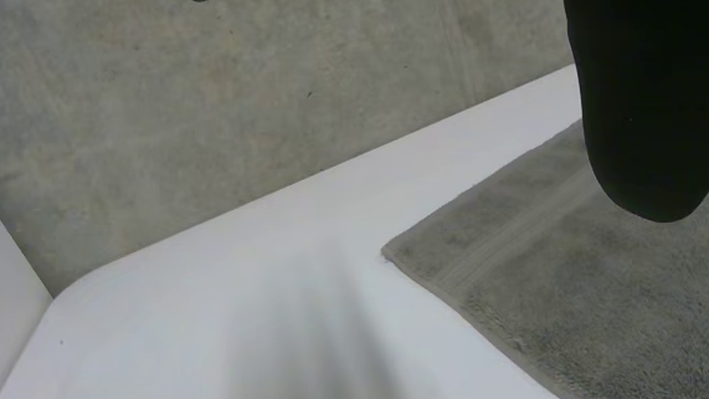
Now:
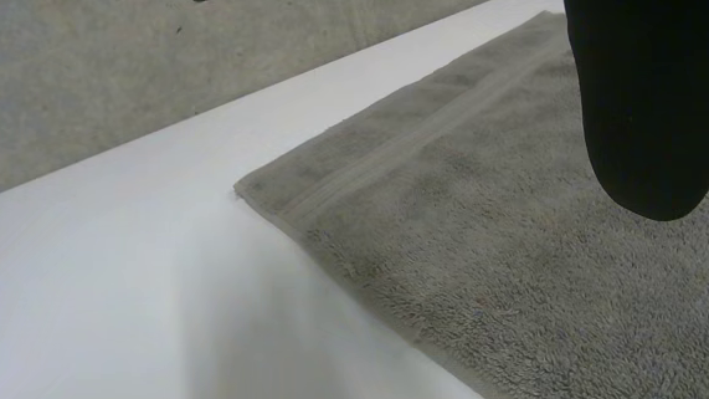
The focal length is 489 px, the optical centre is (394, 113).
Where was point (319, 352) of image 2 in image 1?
out of view
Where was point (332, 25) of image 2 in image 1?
[443, 85]
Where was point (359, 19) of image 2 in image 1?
[468, 78]
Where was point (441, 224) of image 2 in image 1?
[602, 301]
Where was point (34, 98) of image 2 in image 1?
[189, 158]
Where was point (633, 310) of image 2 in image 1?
out of view
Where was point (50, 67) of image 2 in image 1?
[203, 131]
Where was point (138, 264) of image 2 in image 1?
[307, 321]
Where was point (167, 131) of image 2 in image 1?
[297, 186]
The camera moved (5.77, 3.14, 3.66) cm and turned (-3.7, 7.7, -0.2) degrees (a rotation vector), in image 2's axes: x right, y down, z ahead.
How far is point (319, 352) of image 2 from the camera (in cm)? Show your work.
Same point in image 1: out of view, so can't triangulate
Depth ≈ 22.2 cm
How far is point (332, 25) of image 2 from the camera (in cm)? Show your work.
Same point in image 1: (443, 85)
Lens distortion: small
With the camera's turn undone = (443, 85) rotated by (3.7, -7.7, 0.2) degrees = (377, 53)
Parallax in x = 377 − 332 = 45 px
Pixels from centre = 377 − 394 = -17 px
Depth = (focal length × move right − pixels from centre × move ahead) ÷ parallax = (489 × 5.77 − (-17) × 3.66) ÷ 45 = (2821.53 − (-62.22)) ÷ 45 = 2883.75 ÷ 45 = 64.1 cm
